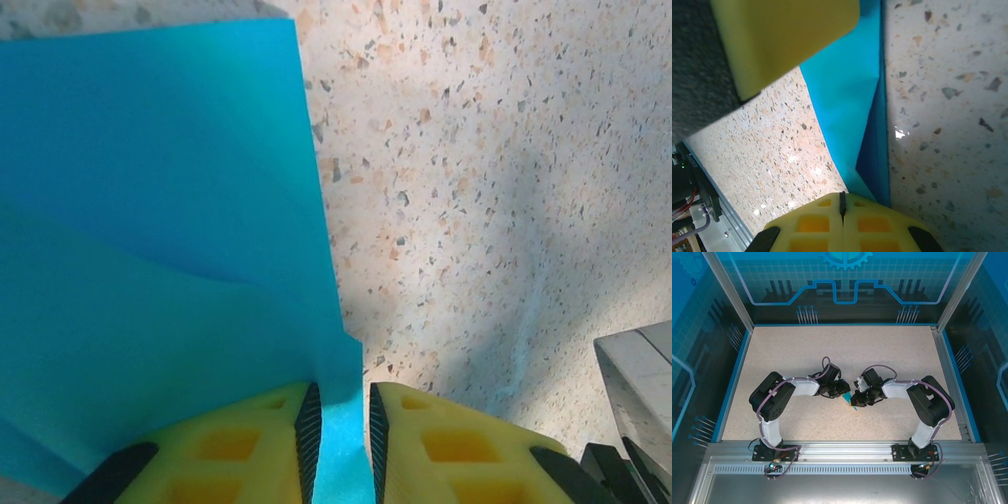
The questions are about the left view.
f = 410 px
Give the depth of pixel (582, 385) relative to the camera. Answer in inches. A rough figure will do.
9 in.

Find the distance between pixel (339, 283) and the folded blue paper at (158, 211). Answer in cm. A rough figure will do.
4 cm.

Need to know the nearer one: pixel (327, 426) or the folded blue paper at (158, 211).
The folded blue paper at (158, 211).

